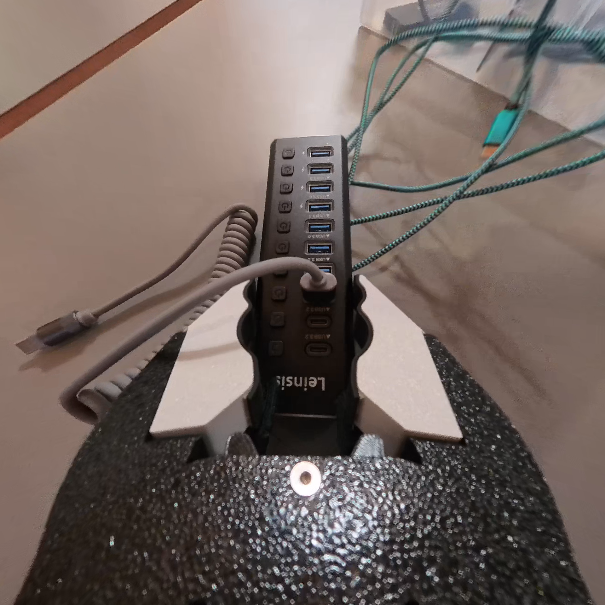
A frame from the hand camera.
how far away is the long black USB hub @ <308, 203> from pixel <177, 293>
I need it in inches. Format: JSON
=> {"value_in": 3.7}
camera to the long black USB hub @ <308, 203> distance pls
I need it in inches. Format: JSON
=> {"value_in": 5.7}
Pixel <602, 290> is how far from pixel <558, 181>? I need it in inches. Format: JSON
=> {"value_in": 3.8}
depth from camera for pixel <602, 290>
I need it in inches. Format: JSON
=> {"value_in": 6.9}
